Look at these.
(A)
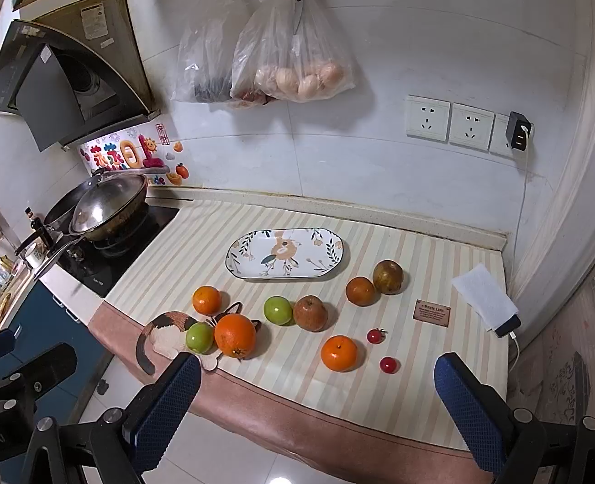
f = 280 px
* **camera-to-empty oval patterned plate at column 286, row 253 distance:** 66.9 centimeters
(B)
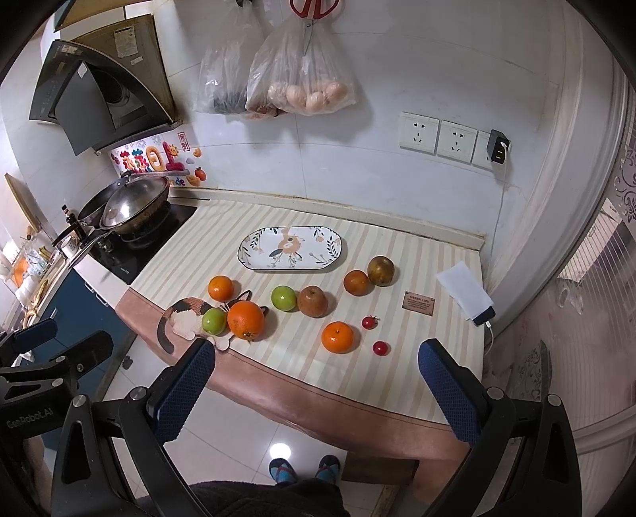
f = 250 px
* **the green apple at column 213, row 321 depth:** 48.8 centimeters
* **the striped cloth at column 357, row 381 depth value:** 42.4 centimeters
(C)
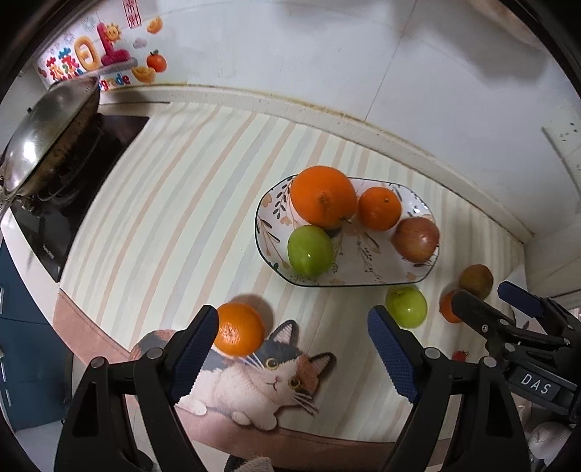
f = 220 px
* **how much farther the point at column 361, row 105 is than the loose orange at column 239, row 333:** 8.3 centimeters
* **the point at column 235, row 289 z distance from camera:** 27.8 centimeters
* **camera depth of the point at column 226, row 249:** 29.3 centimeters
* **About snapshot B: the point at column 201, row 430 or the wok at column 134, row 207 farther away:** The point at column 201, row 430
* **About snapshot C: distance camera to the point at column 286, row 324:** 27.0 centimeters
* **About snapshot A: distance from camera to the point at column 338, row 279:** 59.8 centimeters
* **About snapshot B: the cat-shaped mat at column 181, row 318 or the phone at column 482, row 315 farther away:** The cat-shaped mat
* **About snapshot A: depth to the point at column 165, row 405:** 8.0 centimeters
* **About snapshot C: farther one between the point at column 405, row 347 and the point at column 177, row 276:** The point at column 177, row 276
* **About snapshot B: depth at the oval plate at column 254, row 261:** 63.7 centimeters
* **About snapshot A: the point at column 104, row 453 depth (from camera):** 4.7 centimeters
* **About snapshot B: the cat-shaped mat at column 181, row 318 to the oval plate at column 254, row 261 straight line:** 24.5 centimeters
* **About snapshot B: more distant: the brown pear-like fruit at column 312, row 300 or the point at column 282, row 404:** The brown pear-like fruit at column 312, row 300
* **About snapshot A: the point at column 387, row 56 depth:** 43.2 centimeters
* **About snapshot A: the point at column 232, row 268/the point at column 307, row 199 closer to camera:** The point at column 232, row 268
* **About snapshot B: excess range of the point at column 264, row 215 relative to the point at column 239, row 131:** 15.6 centimeters
